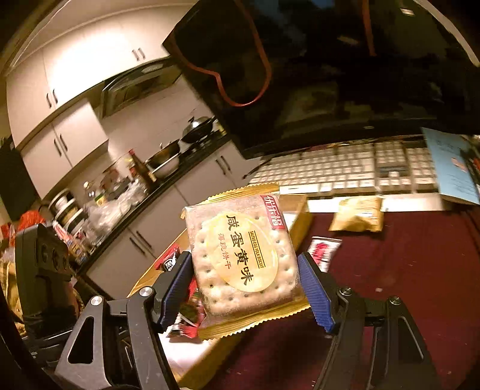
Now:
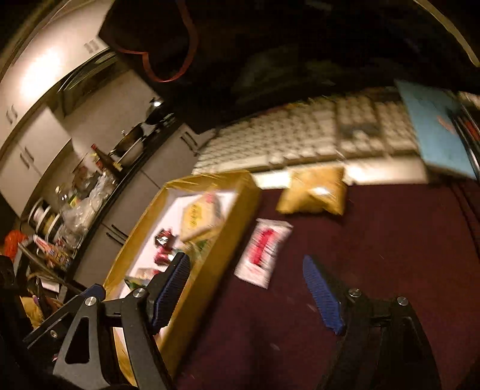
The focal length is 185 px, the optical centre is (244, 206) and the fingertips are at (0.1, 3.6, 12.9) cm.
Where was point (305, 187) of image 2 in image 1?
[352, 210]
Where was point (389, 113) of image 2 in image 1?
[416, 157]
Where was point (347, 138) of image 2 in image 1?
[383, 176]
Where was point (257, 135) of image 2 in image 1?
[308, 167]
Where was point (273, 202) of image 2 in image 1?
[324, 224]
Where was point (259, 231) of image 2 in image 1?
[316, 245]
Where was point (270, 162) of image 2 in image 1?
[321, 190]
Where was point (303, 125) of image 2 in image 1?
[348, 163]
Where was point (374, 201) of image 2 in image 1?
[404, 224]
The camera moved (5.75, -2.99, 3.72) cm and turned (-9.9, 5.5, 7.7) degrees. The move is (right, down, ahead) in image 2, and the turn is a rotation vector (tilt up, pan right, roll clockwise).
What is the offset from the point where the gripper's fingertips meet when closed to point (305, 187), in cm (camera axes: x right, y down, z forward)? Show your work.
In image 1: (352, 210)
Lens distortion: too large to triangulate
Estimated depth ≈ 19.0 cm
Right of the camera = (x − centre x) × depth / focal length = (305 − 244) × 19.0 / 185 = 6.3 cm
Down from the camera = (y − centre y) × depth / focal length = (187 − 206) × 19.0 / 185 = -2.0 cm
From the fingertips = (right, down, depth) − fingertips = (6.3, -2.0, 19.0) − (0.1, 3.6, 12.9) = (6.2, -5.6, 6.1) cm
Is that point where the fingertips would close? no
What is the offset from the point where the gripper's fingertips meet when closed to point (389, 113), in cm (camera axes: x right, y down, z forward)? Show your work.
In image 1: (416, 157)
Lens distortion: too large to triangulate
Estimated depth ≈ 17.5 cm
Right of the camera ≈ 20.3 cm
Down from the camera ≈ -13.0 cm
From the fingertips = (right, down, depth) − fingertips = (20.3, -13.0, 17.5) − (0.1, 3.6, 12.9) = (20.2, -16.6, 4.6) cm
Is that point where the fingertips would close? no
